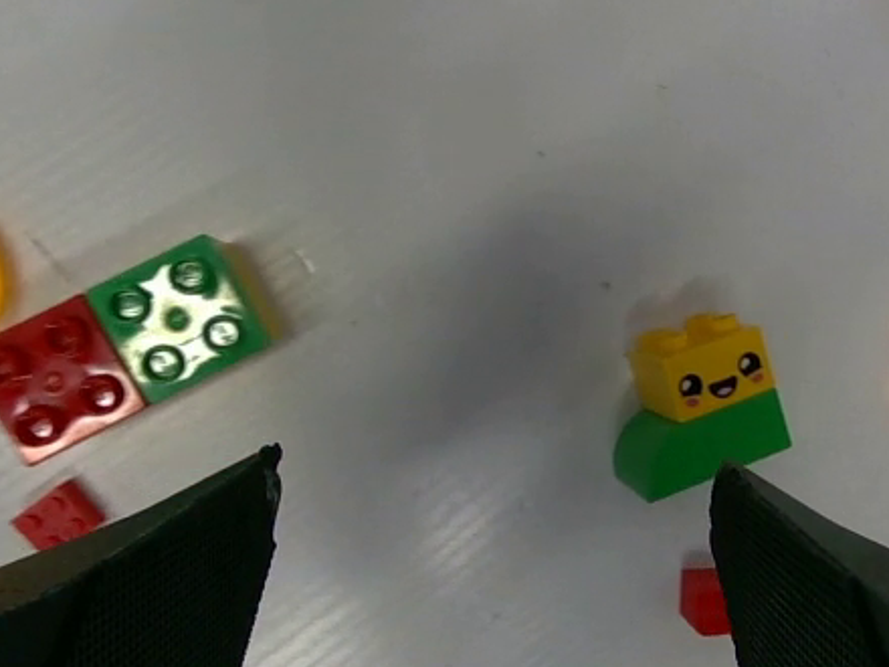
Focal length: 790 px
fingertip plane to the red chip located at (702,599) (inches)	1.1
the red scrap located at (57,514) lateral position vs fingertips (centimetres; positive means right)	-12.6
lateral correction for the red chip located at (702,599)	right
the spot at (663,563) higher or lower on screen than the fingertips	lower
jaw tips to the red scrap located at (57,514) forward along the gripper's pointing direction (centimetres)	2.8
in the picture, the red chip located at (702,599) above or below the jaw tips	below
